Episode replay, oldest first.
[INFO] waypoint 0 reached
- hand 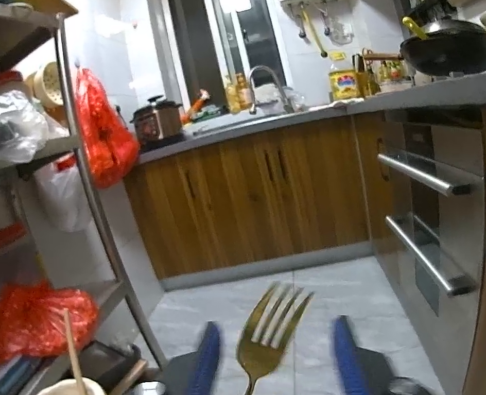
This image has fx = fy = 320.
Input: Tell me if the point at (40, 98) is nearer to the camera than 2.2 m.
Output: Yes
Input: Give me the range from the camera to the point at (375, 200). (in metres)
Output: Roughly 1.31 m
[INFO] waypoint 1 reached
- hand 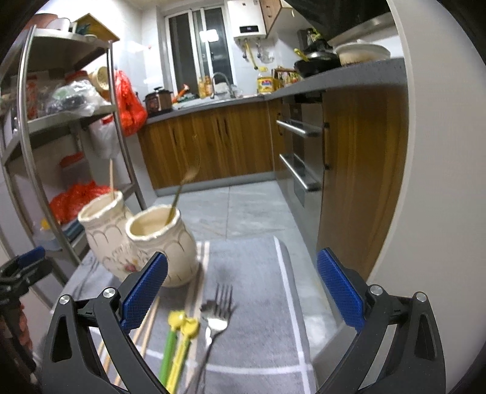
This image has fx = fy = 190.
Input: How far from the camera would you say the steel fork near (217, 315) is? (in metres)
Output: Roughly 0.19 m
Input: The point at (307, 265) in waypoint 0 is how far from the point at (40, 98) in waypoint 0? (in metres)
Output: Roughly 1.51 m
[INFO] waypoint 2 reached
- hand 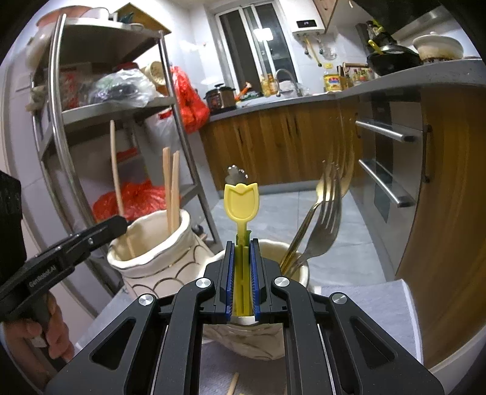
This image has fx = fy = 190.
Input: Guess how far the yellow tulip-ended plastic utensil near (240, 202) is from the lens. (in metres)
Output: Roughly 0.14 m
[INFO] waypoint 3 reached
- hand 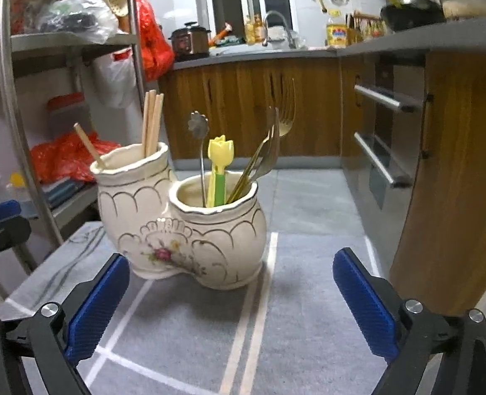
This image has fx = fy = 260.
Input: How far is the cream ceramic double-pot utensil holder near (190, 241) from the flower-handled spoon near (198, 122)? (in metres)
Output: Roughly 0.12 m
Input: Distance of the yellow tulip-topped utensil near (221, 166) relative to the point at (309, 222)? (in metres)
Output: Roughly 1.03 m
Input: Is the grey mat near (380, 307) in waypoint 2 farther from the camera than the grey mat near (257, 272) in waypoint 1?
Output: No
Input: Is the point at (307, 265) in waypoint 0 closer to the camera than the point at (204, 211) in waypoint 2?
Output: No
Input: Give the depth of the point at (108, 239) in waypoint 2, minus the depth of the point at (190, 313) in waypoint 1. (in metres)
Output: -0.07 m
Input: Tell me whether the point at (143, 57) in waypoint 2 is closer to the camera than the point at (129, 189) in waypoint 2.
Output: No
